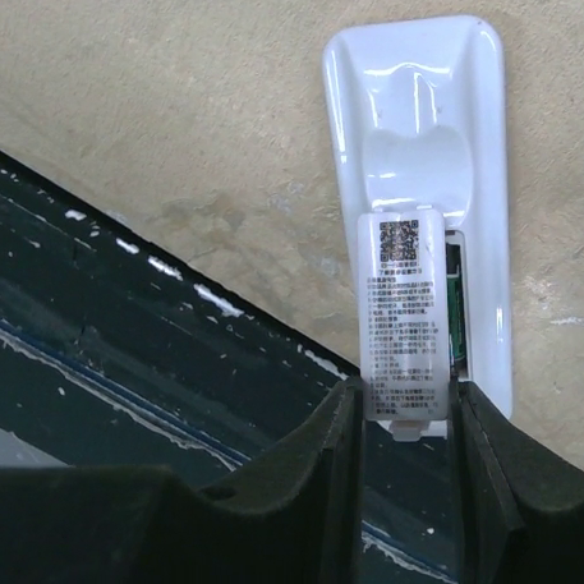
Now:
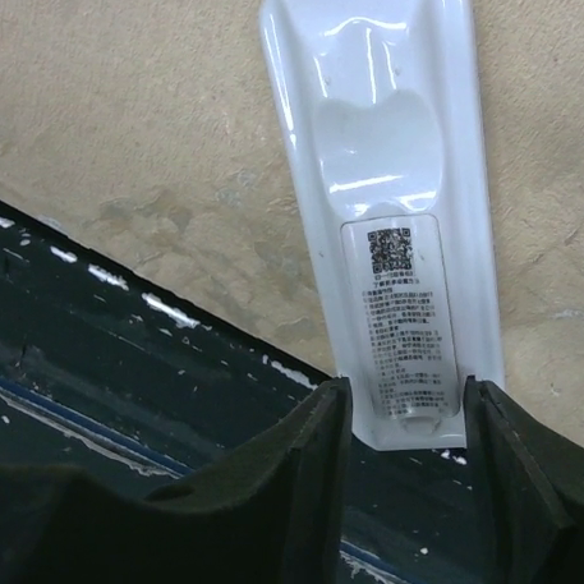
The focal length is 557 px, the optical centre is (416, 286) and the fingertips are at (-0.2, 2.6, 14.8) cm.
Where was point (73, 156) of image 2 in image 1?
[144, 160]
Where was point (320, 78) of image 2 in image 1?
[373, 111]
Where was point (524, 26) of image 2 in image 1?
[546, 70]
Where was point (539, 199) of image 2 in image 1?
[552, 219]
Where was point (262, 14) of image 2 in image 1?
[325, 53]
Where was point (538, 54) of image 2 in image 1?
[557, 94]
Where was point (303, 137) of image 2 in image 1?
[353, 158]
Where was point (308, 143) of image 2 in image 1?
[357, 164]
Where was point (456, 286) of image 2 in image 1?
[476, 294]
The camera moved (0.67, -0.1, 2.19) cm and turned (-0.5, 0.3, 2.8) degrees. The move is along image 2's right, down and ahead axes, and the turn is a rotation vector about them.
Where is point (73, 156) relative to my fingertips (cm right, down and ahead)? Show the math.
Same point in image 1: (144, 160)
Lens distortion: small
Without the rotation = (144, 160) rotated by (0.5, -0.3, -2.8) degrees = (134, 168)
Parallax in x = 134 − 73 = 61 px
Pixels from centre = 134 − 416 = -282 px
Depth = (focal length × move right − pixels from centre × move ahead) / parallax = (557 × 0.67 − (-282) × 2.19) / 61 = (373.19 − (-617.58)) / 61 = 990.77 / 61 = 16.2 cm
Right of the camera = (x − centre x) × depth / focal length = (73 − 416) × 16.2 / 557 = -10.0 cm
Down from the camera = (y − centre y) × depth / focal length = (156 − 286) × 16.2 / 557 = -3.8 cm
Offset = (right, down, depth) − fingertips = (-10.0, -3.8, 16.2) − (-0.2, 2.6, 14.8) = (-9.8, -6.4, 1.4) cm
Would the fingertips close on that exact spot? no
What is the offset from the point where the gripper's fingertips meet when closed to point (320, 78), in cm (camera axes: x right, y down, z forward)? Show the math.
Same point in image 1: (373, 111)
Lens distortion: small
Without the rotation = (373, 111) rotated by (0.5, -0.3, -2.8) degrees = (361, 108)
Parallax in x = 361 − 320 = 41 px
Pixels from centre = 361 − 416 = -55 px
Depth = (focal length × move right − pixels from centre × move ahead) / parallax = (557 × 0.67 − (-55) × 2.19) / 41 = (373.19 − (-120.45)) / 41 = 493.64 / 41 = 12.0 cm
Right of the camera = (x − centre x) × depth / focal length = (320 − 416) × 12.0 / 557 = -2.1 cm
Down from the camera = (y − centre y) × depth / focal length = (78 − 286) × 12.0 / 557 = -4.5 cm
Offset = (right, down, depth) − fingertips = (-2.1, -4.5, 12.0) − (-0.2, 2.6, 14.8) = (-1.9, -7.1, -2.8) cm
Would the fingertips close on that exact spot? no
